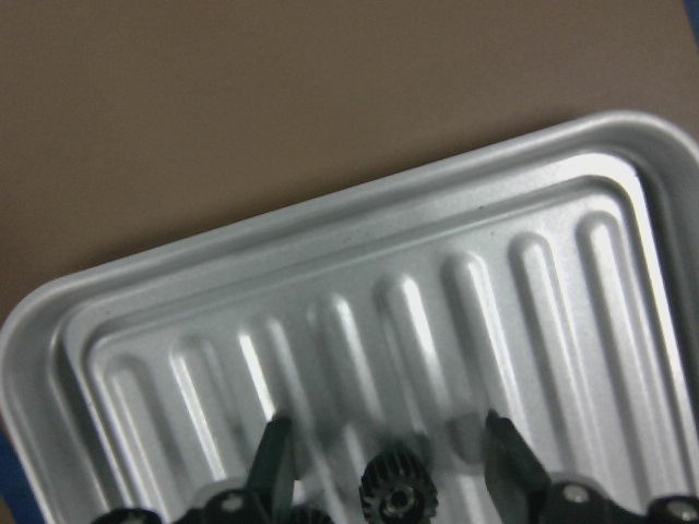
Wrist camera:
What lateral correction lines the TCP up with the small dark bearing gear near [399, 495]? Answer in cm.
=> It's 0.2 cm right.
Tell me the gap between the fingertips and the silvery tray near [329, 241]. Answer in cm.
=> About 6.8 cm from the silvery tray near [329, 241].
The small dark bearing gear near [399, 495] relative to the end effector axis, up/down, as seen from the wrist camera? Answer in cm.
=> A correction of 0.8 cm down.
